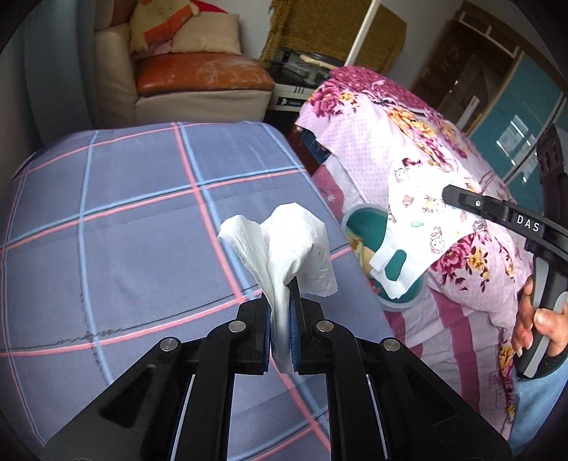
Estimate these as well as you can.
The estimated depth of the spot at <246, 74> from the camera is 0.81 m.
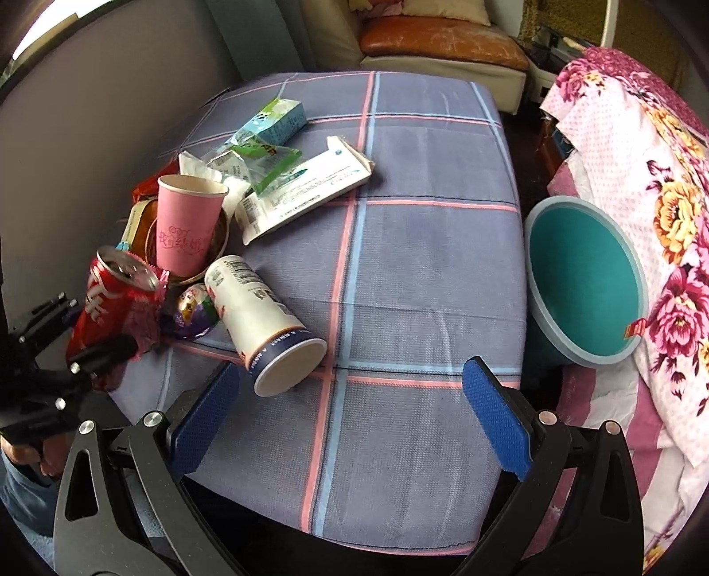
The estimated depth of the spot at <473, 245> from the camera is 0.22 m.
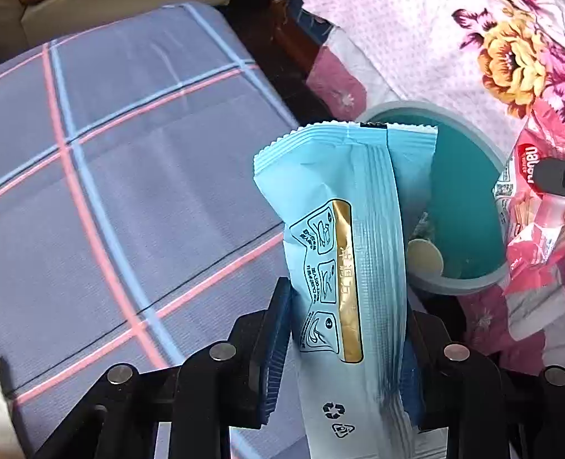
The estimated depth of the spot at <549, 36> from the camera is 0.31 m.
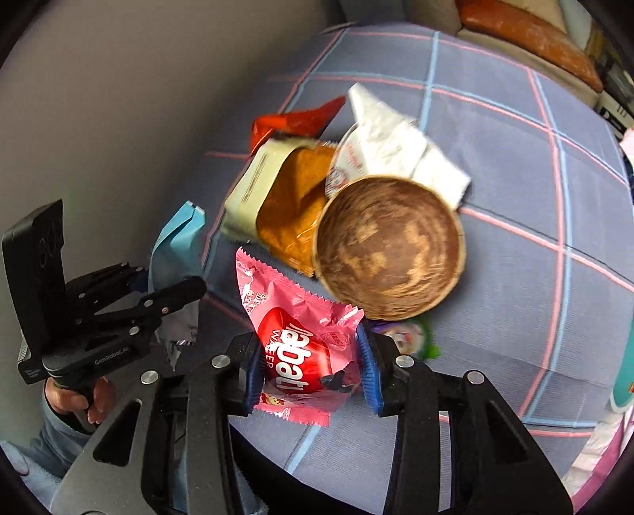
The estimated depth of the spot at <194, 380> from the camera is 0.06 m.
